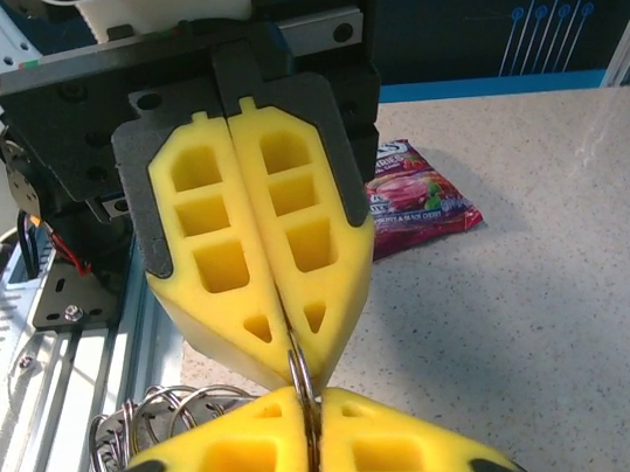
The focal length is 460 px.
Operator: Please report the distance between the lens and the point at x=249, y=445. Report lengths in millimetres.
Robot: I'd say 71 mm.
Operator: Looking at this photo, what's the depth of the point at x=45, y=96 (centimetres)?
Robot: Estimated at 11 cm.
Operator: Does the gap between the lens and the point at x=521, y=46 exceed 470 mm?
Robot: yes
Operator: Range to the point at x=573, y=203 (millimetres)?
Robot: Around 499 mm.
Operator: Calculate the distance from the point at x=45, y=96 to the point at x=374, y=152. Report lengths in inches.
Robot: Roughly 4 in.
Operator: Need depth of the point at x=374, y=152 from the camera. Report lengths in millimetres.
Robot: I'd say 165 mm.
